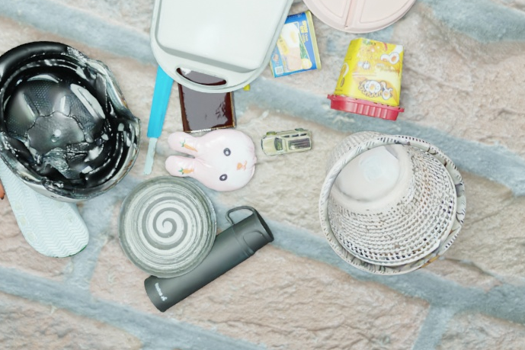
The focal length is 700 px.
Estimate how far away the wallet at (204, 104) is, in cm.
121.9
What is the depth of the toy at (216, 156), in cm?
122.3
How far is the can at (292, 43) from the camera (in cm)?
118.0
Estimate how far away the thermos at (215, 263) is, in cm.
126.5
